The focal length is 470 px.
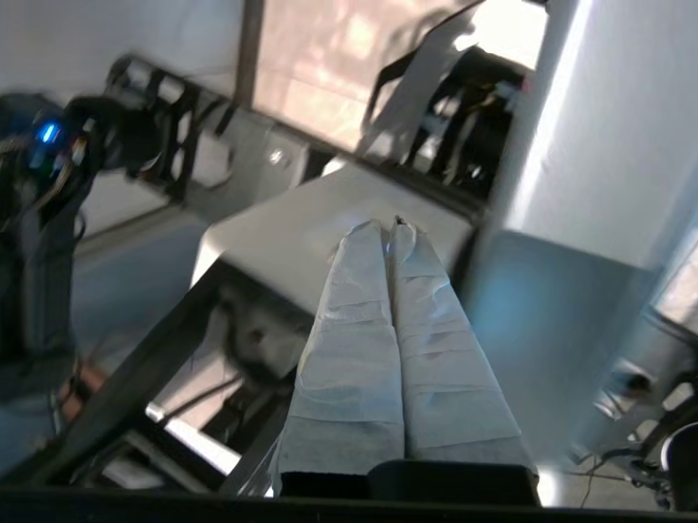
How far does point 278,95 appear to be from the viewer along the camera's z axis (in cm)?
129.4

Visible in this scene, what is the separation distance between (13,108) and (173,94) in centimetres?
17.9

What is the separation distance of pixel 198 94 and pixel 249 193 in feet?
0.40

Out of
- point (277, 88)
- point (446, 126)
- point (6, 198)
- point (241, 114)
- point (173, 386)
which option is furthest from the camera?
point (277, 88)

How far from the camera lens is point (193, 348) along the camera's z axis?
256 millimetres

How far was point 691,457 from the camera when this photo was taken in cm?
36.3

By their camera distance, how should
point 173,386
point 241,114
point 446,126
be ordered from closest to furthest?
point 173,386
point 241,114
point 446,126

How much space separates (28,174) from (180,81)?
203 mm

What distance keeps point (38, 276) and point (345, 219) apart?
1.020 ft

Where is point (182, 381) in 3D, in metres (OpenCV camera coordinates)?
(-0.090, 0.065, 0.248)

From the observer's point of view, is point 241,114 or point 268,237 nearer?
point 268,237

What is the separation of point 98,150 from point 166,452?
350 millimetres

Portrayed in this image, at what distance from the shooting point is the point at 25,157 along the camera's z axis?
380mm

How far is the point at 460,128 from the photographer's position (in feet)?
2.96

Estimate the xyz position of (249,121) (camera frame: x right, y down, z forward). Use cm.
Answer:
(-10.9, -15.2, 50.5)

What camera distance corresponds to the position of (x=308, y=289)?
0.893ft

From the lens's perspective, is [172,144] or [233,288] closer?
[233,288]

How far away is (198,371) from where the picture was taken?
25.2cm

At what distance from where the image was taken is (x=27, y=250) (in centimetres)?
41.9

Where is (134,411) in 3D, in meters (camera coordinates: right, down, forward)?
(-0.109, 0.076, 0.233)

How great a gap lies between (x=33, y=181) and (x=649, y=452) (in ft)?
1.93

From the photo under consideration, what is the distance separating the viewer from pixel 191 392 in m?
0.25
